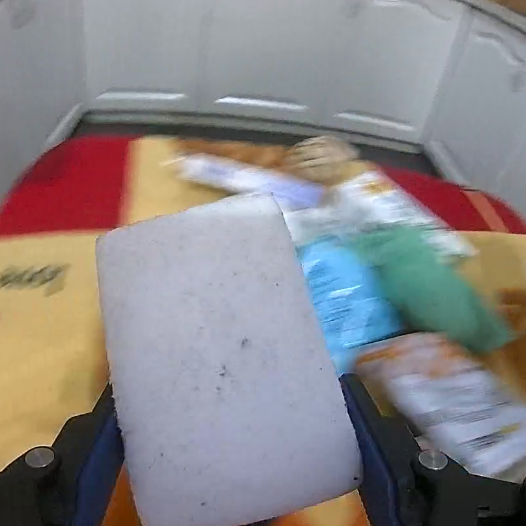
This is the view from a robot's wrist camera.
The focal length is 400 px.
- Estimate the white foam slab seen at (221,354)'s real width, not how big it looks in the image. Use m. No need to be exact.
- roughly 0.06 metres
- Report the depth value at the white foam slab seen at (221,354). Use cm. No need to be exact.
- roughly 10 centimetres
